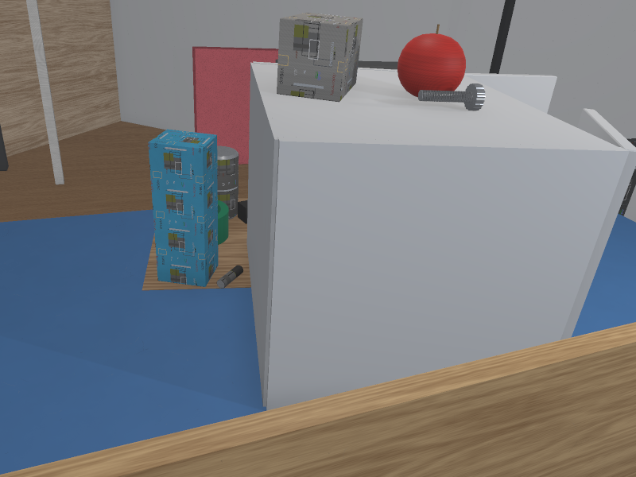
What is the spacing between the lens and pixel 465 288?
0.519 meters

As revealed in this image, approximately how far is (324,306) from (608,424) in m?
0.274

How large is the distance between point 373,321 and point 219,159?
1.585 ft

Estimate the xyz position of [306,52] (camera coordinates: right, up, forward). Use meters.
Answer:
(-0.012, 0.195, 0.547)

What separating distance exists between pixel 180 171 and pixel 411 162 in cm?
34.5

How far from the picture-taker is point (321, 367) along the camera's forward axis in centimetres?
53.6

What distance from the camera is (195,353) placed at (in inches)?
24.58

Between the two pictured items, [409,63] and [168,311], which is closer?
[409,63]

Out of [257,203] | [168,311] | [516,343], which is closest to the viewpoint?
[516,343]

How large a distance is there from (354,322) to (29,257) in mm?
545

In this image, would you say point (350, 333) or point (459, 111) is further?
point (459, 111)

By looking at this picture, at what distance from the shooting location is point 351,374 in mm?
547

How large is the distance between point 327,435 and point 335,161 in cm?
21.7

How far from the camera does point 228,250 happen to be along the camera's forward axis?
853 millimetres

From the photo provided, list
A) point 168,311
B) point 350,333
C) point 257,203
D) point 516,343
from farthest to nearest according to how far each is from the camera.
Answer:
point 168,311 → point 257,203 → point 516,343 → point 350,333

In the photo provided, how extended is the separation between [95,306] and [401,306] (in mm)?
416

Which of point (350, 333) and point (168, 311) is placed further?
point (168, 311)

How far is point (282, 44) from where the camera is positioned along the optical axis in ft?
1.799

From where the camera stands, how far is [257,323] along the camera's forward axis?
0.624 m

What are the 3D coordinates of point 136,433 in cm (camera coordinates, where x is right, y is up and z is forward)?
(-17.9, -19.2, 51.3)

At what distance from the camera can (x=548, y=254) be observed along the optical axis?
51.7 centimetres

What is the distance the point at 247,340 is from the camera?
653mm

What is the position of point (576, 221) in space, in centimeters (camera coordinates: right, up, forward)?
(25.0, 1.7, 50.4)
